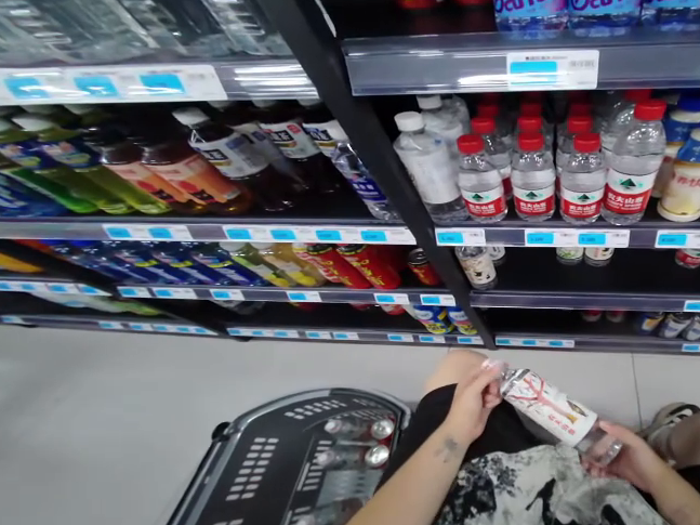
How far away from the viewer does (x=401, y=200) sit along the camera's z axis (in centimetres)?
48.2

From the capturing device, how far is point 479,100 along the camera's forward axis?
0.455 m

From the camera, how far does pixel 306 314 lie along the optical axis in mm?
1422

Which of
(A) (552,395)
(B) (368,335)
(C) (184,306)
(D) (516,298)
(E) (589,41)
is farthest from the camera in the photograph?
(C) (184,306)

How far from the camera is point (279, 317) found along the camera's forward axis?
1486 millimetres

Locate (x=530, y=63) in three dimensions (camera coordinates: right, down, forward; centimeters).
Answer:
(13.5, -22.6, 25.1)

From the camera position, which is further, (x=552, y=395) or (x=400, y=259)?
(x=400, y=259)

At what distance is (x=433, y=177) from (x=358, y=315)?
39.32 inches

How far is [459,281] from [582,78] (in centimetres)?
53.2

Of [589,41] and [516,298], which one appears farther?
[516,298]

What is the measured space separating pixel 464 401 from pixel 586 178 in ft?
1.529

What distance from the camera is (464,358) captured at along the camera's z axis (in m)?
0.616

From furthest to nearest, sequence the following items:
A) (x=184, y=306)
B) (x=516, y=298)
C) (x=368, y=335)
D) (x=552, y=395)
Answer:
(x=184, y=306) → (x=368, y=335) → (x=516, y=298) → (x=552, y=395)

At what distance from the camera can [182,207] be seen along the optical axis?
785mm

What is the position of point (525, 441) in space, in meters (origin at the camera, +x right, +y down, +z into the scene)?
(0.236, 0.354, 0.479)

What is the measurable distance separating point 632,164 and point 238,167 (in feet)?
1.777

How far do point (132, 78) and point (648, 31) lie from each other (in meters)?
0.496

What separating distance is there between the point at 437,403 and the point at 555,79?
583mm

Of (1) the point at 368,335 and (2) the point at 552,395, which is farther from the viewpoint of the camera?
(1) the point at 368,335

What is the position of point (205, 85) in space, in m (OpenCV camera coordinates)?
(-0.126, -0.227, 0.423)

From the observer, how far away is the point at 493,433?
490 millimetres

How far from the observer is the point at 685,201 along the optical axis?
32.0cm

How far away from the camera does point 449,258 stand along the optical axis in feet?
2.055
